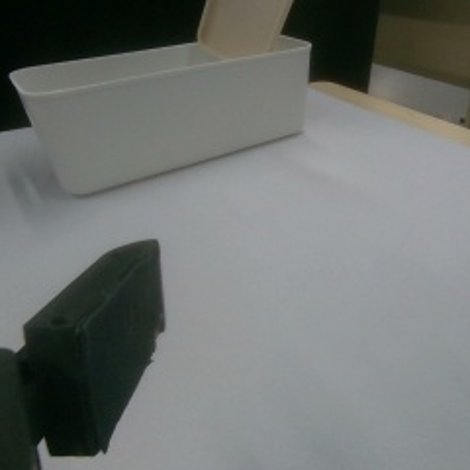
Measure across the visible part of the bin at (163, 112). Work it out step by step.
Physical span ≈ 26.3 cm
Opposite edges: (35, 133), (310, 49)
Span in pixels = √((310 − 35)² + (133 − 49)²) = 288 px
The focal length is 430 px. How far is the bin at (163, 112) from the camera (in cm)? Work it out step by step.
Depth = focal length × physical span ÷ span in pixels = 430 × 26.3 ÷ 288 = 39.3 cm
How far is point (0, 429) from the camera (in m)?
0.047
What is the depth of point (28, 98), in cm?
31.9
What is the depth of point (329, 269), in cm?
29.0
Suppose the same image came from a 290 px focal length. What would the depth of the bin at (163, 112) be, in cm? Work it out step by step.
Depth = focal length × physical span ÷ span in pixels = 290 × 26.3 ÷ 288 = 26.5 cm
